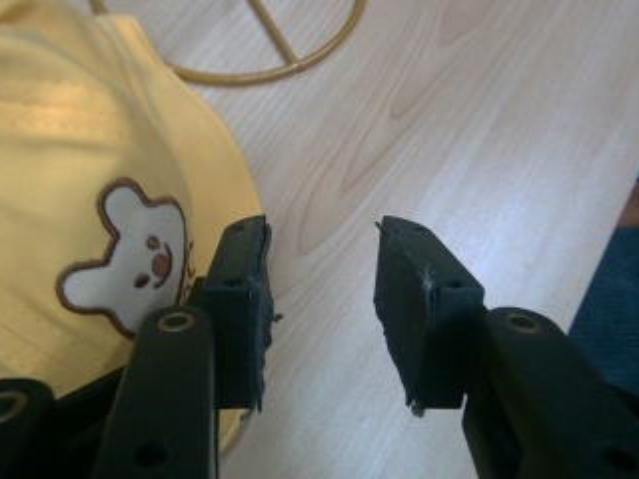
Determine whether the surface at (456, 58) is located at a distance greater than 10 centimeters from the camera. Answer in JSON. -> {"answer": true}
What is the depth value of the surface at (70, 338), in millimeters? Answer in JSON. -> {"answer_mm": 110}
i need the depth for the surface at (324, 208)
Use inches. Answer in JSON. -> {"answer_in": 8.4}
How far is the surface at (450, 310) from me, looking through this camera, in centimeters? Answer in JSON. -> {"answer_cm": 7.8}
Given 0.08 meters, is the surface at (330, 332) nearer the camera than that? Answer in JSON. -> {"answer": false}
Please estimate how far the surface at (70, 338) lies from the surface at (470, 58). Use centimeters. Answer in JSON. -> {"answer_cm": 24.1}
